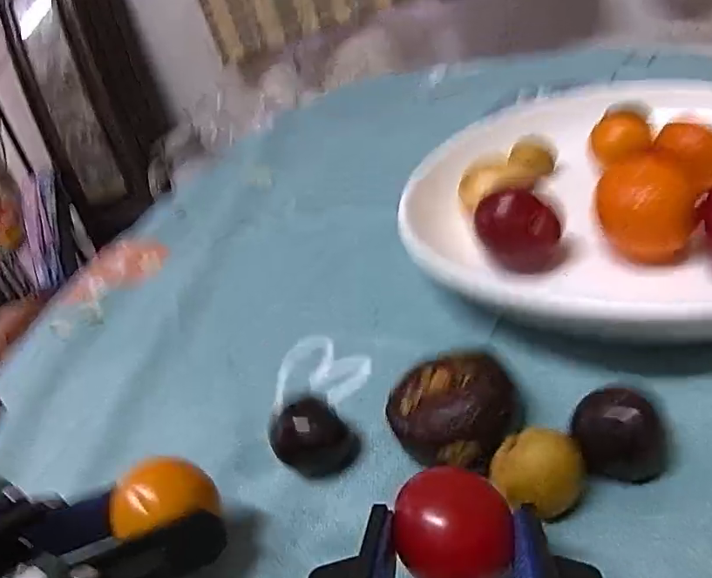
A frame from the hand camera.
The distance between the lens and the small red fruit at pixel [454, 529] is 107 millimetres.
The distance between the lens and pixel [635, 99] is 309 millimetres.
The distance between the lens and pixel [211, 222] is 464 millimetres.
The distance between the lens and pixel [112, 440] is 264 millimetres.
